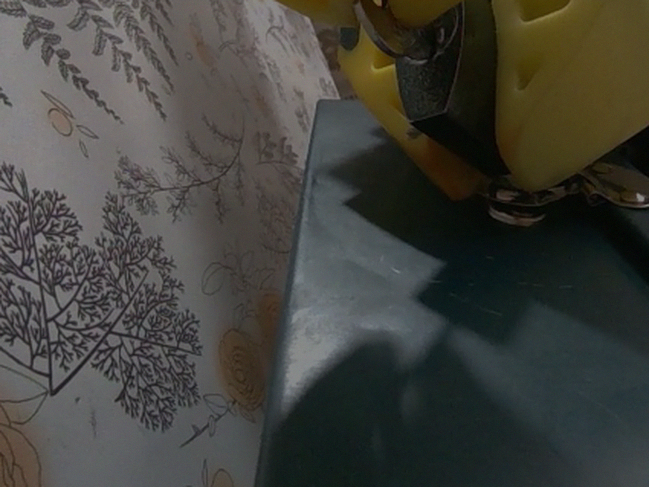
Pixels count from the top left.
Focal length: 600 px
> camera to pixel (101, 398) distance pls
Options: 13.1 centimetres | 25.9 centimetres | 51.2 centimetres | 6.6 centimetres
13.1 centimetres
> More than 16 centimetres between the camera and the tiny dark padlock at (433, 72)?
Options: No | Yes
No
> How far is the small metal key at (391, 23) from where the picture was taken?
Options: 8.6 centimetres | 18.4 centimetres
8.6 centimetres
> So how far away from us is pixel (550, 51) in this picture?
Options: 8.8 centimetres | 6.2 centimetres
8.8 centimetres
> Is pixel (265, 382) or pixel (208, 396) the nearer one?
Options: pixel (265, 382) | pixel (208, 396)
pixel (208, 396)
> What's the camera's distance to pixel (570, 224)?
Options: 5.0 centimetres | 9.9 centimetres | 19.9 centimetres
9.9 centimetres
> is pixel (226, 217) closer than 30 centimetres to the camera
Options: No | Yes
Yes
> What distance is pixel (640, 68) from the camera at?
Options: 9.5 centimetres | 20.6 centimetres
9.5 centimetres
